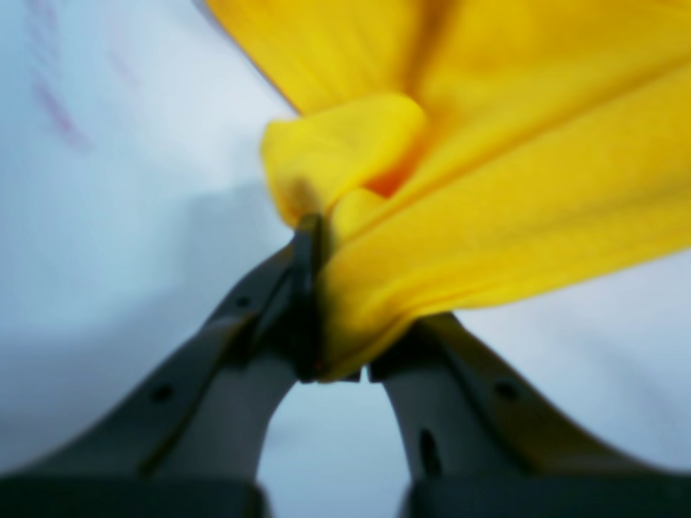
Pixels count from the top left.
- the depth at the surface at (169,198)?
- Roughly 27.8 cm.
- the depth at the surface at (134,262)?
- Roughly 28.5 cm.
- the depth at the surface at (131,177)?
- Roughly 29.1 cm.
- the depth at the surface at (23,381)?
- Roughly 32.0 cm.
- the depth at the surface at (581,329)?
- Roughly 18.9 cm.
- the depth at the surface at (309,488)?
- Roughly 23.3 cm.
